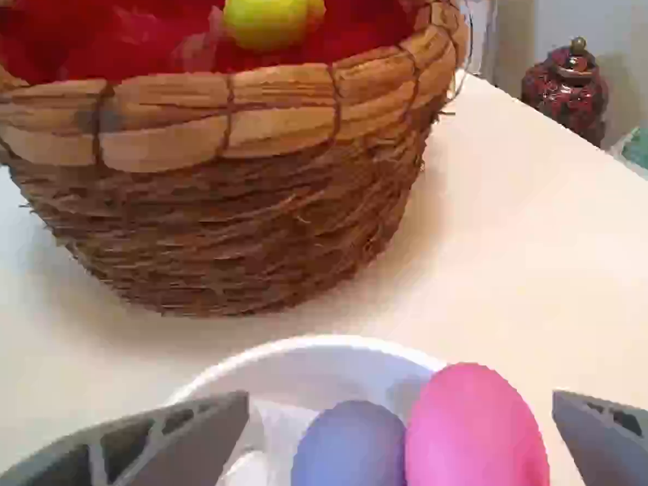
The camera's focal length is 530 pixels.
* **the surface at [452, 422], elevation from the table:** 7.6cm
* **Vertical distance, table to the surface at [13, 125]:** 11.7cm
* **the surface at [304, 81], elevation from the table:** 12.6cm
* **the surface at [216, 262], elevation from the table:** 4.8cm
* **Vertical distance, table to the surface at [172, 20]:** 8.6cm
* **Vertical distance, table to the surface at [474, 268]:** 0.0cm
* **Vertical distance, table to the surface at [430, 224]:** 0.0cm
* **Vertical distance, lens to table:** 21.1cm
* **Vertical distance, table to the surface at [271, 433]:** 2.4cm
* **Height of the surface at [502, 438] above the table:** 7.9cm
